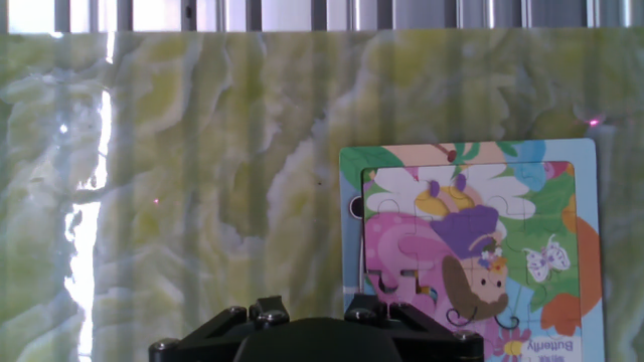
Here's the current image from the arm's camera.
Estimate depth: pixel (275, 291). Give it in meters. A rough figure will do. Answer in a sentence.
The estimated depth of pixel (275, 291) from the camera is 0.27 m.
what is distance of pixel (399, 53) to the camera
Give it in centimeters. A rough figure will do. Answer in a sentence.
Along the camera's viewing axis, pixel (399, 53) is 27 cm out.
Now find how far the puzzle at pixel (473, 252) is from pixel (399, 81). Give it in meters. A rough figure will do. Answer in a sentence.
In the real scene, pixel (399, 81) and the puzzle at pixel (473, 252) are separated by 0.11 m, point to point.
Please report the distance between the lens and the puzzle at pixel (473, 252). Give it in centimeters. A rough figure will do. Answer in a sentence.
Along the camera's viewing axis, the puzzle at pixel (473, 252) is 26 cm out.
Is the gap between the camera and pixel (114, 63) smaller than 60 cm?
yep
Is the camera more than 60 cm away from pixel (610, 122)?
nope
